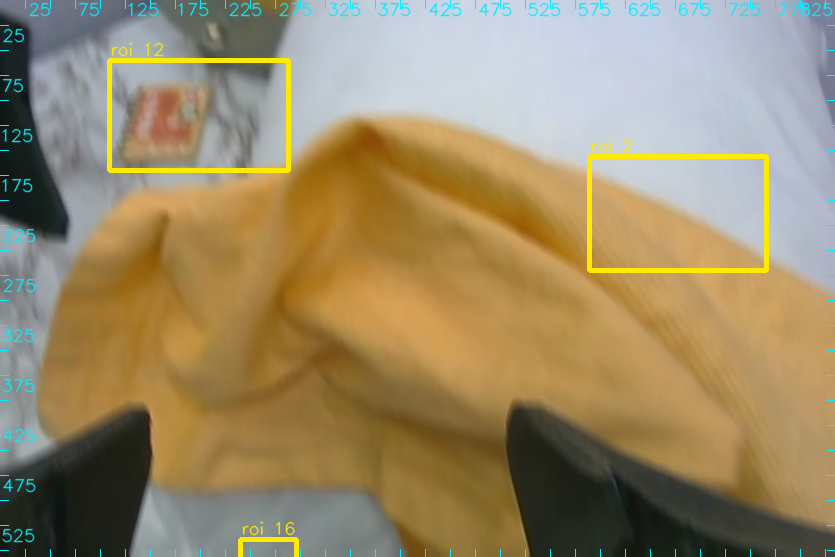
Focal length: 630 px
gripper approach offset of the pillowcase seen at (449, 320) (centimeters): 4.6
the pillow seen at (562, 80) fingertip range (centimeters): 19.6
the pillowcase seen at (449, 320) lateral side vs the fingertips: right
